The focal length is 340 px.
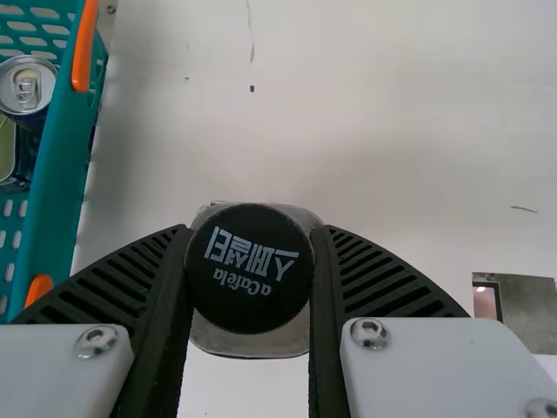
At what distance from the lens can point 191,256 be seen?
0.100 metres

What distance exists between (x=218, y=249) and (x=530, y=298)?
0.944ft

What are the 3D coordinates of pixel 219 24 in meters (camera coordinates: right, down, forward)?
(-0.055, -0.168, 0.317)

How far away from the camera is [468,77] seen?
31.9 cm

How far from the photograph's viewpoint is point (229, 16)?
0.320 m

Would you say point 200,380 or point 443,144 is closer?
point 200,380

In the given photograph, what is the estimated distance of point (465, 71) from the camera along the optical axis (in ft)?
1.051

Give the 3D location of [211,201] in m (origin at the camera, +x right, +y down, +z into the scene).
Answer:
(-0.054, -0.002, 0.276)

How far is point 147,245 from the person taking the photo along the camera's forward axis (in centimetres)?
11.0

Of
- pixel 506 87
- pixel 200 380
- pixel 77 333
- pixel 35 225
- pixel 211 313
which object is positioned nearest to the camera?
pixel 77 333

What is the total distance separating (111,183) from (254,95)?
0.142 meters

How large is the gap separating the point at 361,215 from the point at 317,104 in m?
0.107

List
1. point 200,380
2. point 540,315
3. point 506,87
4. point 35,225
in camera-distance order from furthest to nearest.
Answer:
point 506,87 > point 540,315 > point 200,380 > point 35,225

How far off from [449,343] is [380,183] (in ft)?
0.768

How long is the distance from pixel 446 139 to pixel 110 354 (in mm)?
312

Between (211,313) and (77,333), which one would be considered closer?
(77,333)

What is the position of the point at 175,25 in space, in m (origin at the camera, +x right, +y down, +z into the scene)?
(-0.096, -0.166, 0.314)

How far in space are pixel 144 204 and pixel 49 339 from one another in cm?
21.7

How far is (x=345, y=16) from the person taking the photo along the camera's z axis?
0.328 meters

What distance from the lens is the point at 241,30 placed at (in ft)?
1.038

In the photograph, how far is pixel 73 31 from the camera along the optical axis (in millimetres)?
232

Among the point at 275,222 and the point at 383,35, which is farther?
the point at 383,35

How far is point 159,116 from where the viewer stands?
0.956 feet
